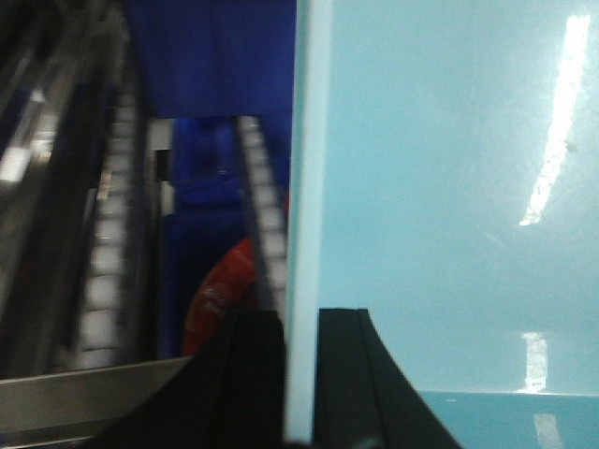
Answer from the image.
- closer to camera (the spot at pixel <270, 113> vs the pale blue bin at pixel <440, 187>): The pale blue bin at pixel <440, 187>.
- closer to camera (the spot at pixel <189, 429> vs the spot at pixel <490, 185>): The spot at pixel <189, 429>.
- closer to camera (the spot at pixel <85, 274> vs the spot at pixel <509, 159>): The spot at pixel <509, 159>.
